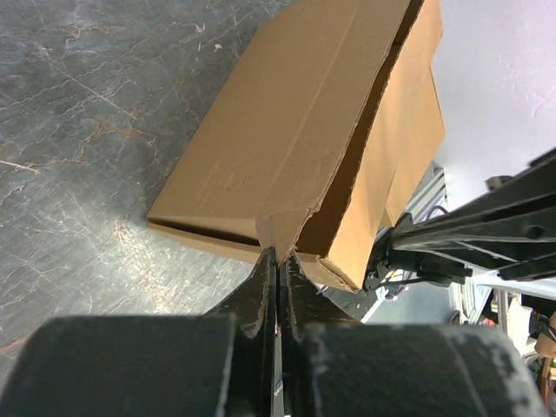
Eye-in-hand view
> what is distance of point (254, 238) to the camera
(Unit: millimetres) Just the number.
199
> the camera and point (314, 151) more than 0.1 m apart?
Yes
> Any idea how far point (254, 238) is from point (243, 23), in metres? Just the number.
0.288
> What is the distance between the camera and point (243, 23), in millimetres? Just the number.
378
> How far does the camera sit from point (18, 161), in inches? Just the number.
9.7
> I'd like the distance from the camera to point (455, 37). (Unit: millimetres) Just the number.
677
